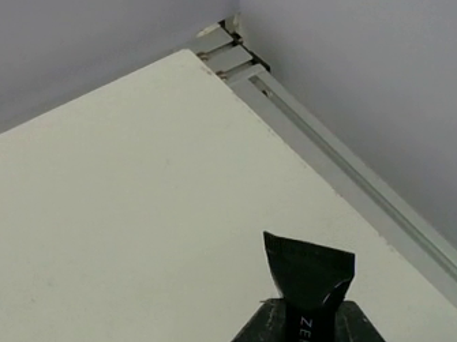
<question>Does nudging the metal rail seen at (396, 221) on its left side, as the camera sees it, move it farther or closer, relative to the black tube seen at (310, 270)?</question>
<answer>Farther.</answer>
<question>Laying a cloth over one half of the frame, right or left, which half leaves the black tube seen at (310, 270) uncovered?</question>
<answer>Left.</answer>
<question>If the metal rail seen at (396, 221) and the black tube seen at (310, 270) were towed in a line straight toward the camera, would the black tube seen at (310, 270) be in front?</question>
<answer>Yes.</answer>
